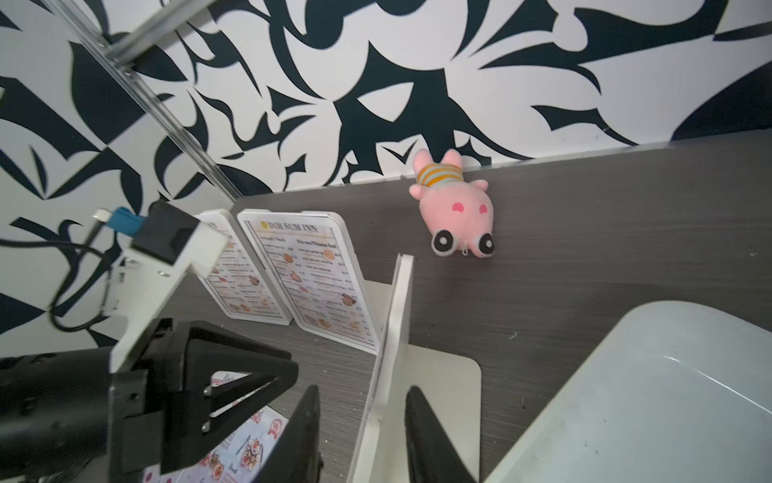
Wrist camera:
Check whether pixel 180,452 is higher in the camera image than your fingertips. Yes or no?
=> No
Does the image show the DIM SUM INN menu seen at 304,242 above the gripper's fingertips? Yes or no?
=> Yes
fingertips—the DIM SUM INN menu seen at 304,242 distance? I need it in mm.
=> 237 millimeters
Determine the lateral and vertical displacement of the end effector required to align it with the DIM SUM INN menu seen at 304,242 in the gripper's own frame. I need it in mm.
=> 81 millimeters left, then 51 millimeters down
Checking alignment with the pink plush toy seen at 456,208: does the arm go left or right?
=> Right
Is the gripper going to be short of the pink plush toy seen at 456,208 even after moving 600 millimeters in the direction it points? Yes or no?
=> No
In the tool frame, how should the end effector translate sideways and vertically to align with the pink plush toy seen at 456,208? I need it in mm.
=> 119 millimeters right, then 43 millimeters down
